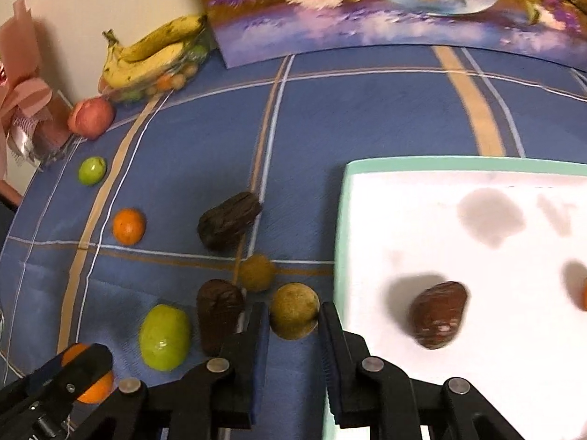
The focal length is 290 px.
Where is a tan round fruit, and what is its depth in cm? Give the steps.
Location: (292, 310)
Edges: (288, 340), (298, 282)
Size in the image = √((298 - 288)² + (340 - 282)²) = 59 px
Physical size ≈ 2.6 cm
Distance from the camera = focal length × physical size / size in the image = 290 × 2.6 / 59 = 12.8 cm
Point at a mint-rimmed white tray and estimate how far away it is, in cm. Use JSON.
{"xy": [357, 165], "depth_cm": 19.5}
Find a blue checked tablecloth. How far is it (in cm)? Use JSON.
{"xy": [385, 112], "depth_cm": 24.2}
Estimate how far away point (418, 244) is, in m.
0.185
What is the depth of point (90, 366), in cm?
11.9
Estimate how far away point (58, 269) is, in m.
0.288
